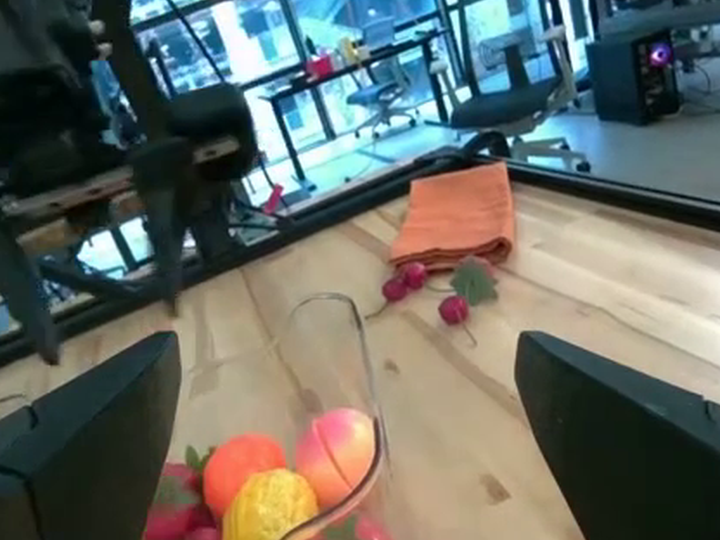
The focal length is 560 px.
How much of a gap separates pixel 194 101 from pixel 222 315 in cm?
39.0

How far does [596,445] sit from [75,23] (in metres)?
0.237

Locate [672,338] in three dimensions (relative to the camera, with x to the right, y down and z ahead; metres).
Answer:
(0.195, 0.043, 0.370)

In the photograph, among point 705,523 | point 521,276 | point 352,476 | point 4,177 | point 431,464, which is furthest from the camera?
point 521,276

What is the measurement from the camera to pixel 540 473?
0.305m

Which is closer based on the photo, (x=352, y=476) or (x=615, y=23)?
(x=352, y=476)

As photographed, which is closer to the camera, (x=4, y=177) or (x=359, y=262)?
(x=4, y=177)

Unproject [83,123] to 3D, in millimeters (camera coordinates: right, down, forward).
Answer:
(-129, -68, 251)

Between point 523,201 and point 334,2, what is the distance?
3.701 m

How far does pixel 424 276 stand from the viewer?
537 mm

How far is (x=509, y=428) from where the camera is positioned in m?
0.341

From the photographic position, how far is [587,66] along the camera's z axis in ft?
11.839

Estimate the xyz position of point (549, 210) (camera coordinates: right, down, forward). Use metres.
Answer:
(0.196, -0.063, 0.604)

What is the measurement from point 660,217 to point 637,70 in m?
3.288

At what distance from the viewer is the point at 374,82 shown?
4.019m

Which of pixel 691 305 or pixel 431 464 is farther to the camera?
pixel 691 305

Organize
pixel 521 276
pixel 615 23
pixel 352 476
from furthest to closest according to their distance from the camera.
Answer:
pixel 615 23, pixel 521 276, pixel 352 476

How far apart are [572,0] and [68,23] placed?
4.103 m

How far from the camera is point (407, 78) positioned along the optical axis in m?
4.068

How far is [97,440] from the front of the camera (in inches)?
2.66

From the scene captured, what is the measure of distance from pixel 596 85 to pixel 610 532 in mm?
3973

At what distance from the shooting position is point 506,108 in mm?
2645

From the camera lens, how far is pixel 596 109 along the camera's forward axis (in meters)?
3.672
